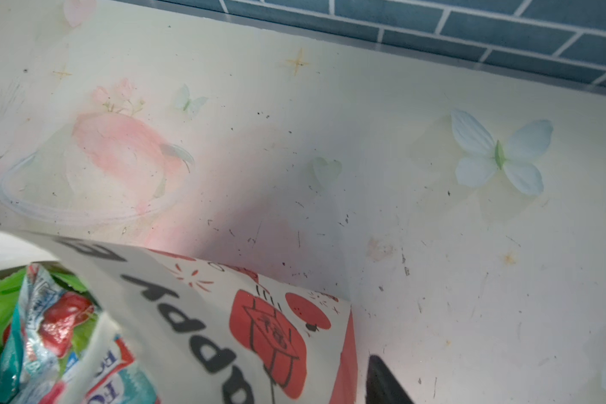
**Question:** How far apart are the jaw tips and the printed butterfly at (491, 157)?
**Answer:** 12.9 in

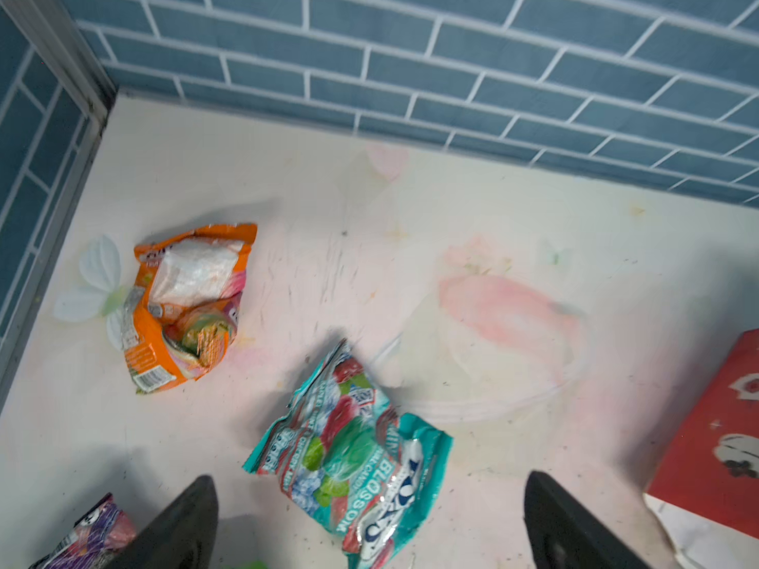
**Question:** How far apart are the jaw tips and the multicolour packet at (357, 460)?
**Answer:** 7.0 in

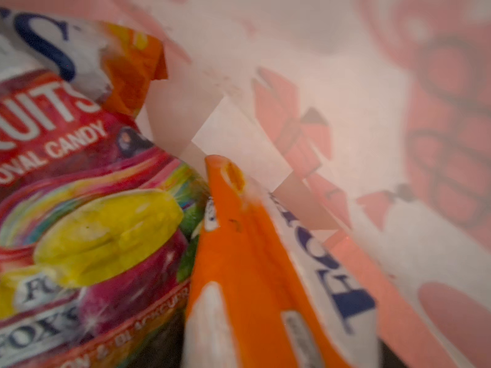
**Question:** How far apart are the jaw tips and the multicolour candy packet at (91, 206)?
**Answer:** 3.3 in

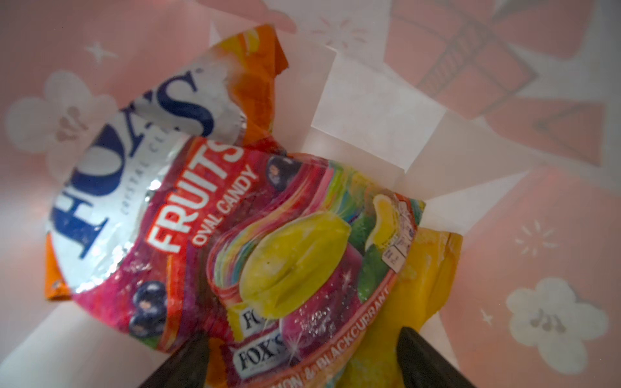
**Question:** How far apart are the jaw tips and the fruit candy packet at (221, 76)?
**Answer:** 4.3 in

